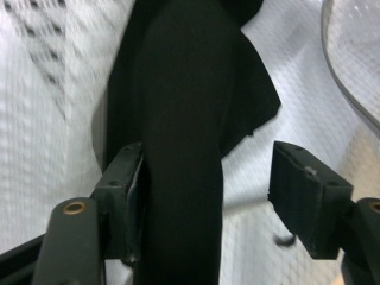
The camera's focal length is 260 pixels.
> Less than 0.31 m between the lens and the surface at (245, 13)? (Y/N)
Y.
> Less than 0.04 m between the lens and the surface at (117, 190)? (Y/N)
N.
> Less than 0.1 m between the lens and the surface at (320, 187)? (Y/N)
Y.
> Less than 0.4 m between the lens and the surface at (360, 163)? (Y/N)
Y.
